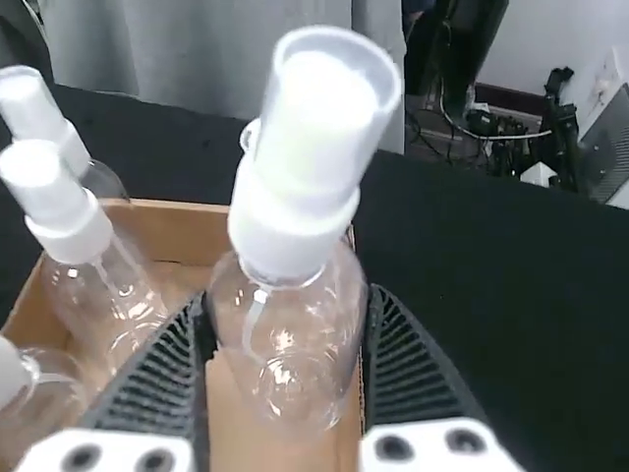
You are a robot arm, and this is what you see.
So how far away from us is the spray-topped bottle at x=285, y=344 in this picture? The camera is 4.3 inches from the spray-topped bottle at x=285, y=344.
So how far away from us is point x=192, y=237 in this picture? The camera is 10.5 inches from point x=192, y=237.
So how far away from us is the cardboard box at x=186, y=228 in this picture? The camera is 10.3 inches from the cardboard box at x=186, y=228.
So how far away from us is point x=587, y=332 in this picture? The camera is 10.3 inches from point x=587, y=332.
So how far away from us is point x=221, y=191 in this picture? The camera is 12.7 inches from point x=221, y=191.
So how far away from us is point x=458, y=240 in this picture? The camera is 11.8 inches from point x=458, y=240.
